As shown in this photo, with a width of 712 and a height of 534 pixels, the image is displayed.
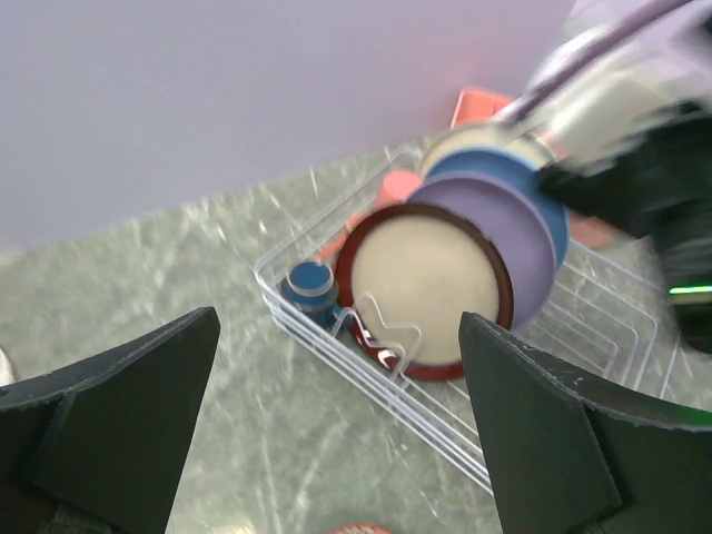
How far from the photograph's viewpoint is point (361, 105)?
0.692 m

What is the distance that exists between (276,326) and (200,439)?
15.6cm

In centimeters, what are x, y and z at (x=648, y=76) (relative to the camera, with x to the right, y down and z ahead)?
(14.5, -9.6, 21.3)

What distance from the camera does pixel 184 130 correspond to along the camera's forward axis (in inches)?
22.30

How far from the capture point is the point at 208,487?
1.414ft

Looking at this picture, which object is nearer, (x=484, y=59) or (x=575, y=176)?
(x=575, y=176)

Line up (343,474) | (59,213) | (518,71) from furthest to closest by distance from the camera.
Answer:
(518,71) → (59,213) → (343,474)

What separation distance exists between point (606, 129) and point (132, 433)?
0.258 m

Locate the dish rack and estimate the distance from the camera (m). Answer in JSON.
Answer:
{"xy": [389, 389], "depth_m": 0.507}

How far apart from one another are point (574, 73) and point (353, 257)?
0.325m

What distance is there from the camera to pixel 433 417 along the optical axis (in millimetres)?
503

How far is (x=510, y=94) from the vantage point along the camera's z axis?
865mm

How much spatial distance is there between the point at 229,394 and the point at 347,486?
163mm

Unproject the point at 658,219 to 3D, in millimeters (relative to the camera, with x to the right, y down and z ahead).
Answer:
(161, -27, 228)

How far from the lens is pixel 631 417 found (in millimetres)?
63

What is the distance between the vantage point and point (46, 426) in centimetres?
6.8

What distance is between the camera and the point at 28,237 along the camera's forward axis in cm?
56.1

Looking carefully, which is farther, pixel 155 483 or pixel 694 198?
pixel 694 198
